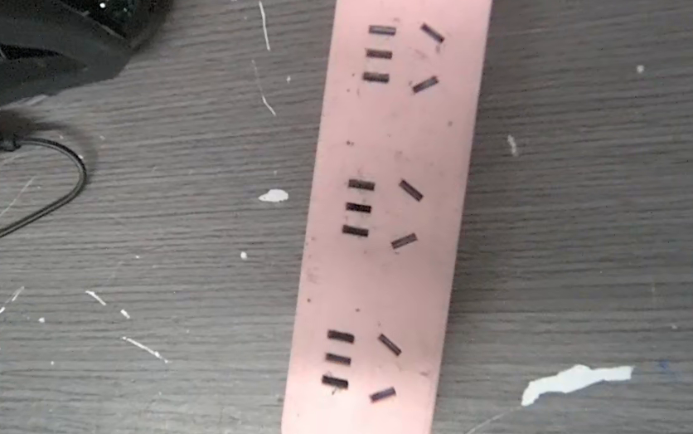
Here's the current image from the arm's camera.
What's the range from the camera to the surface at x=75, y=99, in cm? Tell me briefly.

The surface at x=75, y=99 sits about 21.1 centimetres away.

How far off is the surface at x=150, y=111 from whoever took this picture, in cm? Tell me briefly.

About 20.6 centimetres.

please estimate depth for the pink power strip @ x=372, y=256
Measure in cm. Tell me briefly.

Its depth is about 16.4 centimetres.

